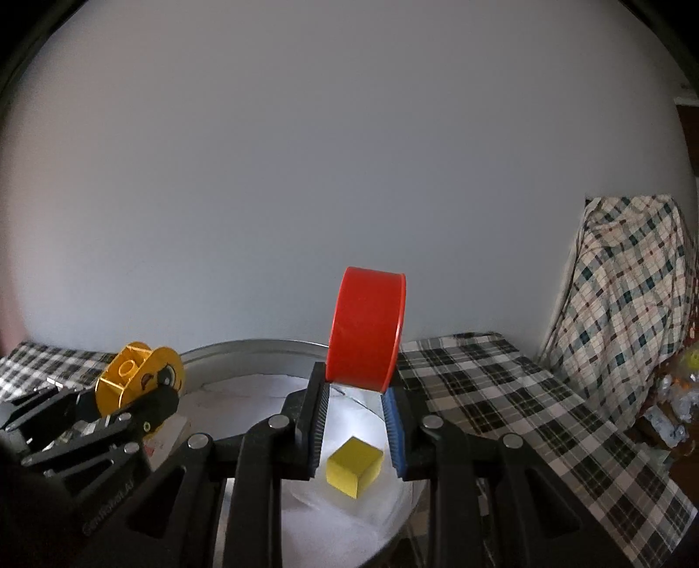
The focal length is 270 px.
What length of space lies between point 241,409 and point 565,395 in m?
0.403

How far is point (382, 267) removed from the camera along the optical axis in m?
0.372

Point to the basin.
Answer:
(262, 350)

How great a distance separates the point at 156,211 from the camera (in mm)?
293

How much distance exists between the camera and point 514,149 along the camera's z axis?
0.340 m

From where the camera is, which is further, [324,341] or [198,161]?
[324,341]

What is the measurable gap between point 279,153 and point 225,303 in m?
0.218

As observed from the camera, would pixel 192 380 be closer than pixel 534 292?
Yes

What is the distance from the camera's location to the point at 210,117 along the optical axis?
26.3cm

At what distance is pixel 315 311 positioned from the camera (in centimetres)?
37.6

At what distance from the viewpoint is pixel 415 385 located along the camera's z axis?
0.315 meters

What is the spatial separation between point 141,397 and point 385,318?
0.128 metres

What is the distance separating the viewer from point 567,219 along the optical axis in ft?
1.315

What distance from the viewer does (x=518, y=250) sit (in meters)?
0.402

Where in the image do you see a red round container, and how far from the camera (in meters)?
(367, 328), 0.098 meters

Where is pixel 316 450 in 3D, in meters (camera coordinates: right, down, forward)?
(-0.012, 0.050, 0.080)

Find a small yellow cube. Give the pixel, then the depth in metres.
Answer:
[355, 466], 0.137 metres

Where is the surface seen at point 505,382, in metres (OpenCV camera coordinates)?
(0.205, 0.110, 0.305)

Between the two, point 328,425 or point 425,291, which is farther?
point 425,291

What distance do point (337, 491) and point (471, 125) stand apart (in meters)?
0.475
